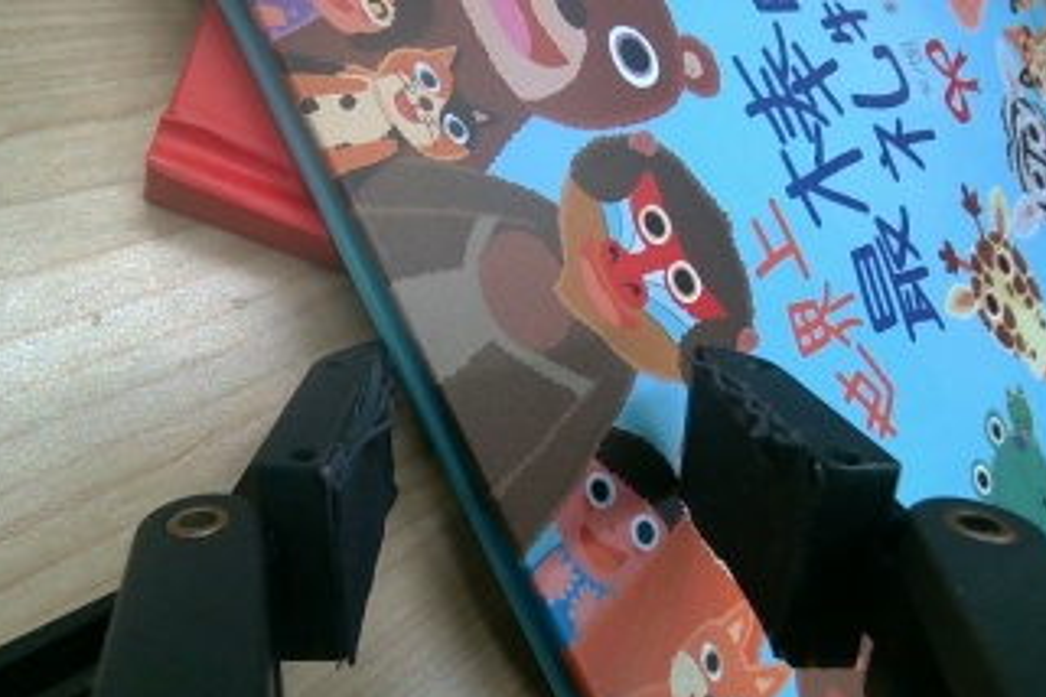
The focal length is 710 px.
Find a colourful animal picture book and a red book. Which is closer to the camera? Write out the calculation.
Colourful animal picture book: at (803, 184), depth ≈ 14.1 cm
Red book: at (223, 167), depth ≈ 9.7 cm
Compare the depths: 9.7 < 14.1
Answer: red book
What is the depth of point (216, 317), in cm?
10.2
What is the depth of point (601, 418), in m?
0.104
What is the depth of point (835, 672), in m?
0.106
